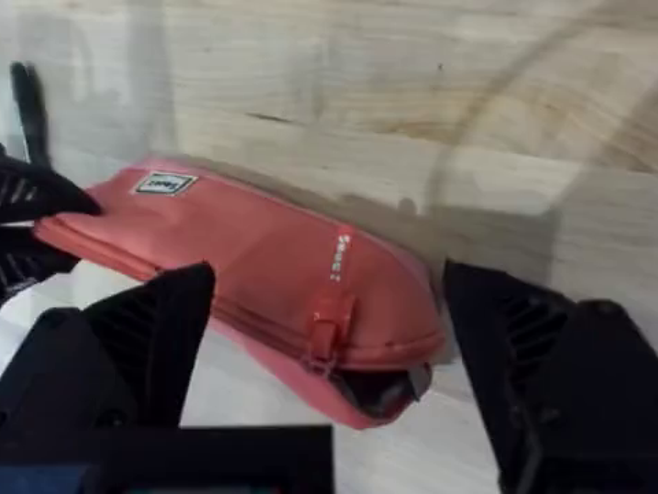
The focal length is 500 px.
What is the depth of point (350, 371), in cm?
22.3
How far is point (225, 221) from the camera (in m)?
0.252
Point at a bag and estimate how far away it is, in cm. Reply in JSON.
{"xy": [324, 302], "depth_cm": 21.1}
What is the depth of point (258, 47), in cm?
28.4
